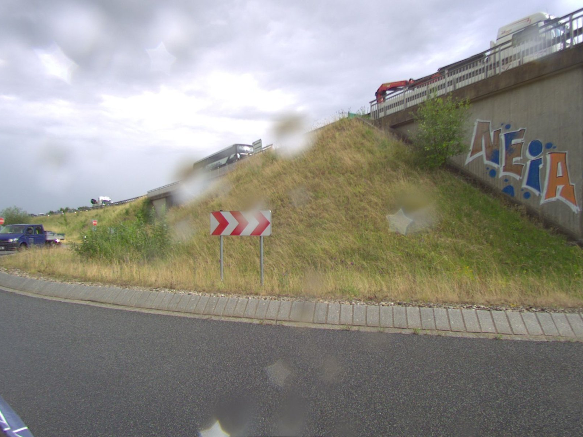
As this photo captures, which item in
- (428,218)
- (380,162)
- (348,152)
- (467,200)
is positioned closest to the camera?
(428,218)

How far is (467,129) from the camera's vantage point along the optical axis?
12403 mm

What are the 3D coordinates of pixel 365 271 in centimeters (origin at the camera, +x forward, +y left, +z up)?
(860, -173, -122)

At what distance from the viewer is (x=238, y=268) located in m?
9.72

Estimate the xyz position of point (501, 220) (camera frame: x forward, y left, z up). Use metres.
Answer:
(10.17, -5.74, -0.05)

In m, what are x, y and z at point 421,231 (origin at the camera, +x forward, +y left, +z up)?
(9.93, -3.50, -0.33)

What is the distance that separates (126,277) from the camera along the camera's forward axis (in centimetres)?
952

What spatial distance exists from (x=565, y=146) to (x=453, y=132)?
10.4 ft

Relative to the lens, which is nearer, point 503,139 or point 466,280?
point 466,280

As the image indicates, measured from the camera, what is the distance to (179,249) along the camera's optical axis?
12.9 m

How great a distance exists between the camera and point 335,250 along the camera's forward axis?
31.4ft

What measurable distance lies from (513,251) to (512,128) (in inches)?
221

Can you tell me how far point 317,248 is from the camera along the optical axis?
9.64m

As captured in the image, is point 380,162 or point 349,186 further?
point 380,162

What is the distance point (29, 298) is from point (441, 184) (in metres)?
11.6

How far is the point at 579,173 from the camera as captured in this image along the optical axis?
1110 centimetres

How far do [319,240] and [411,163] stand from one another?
5.33m

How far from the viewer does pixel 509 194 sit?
12823 mm

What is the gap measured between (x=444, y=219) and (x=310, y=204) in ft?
13.3

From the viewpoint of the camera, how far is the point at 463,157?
1436 cm

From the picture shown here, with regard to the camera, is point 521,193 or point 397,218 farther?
point 521,193

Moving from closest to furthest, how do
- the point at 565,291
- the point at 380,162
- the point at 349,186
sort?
the point at 565,291 → the point at 349,186 → the point at 380,162

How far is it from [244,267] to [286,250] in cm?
125
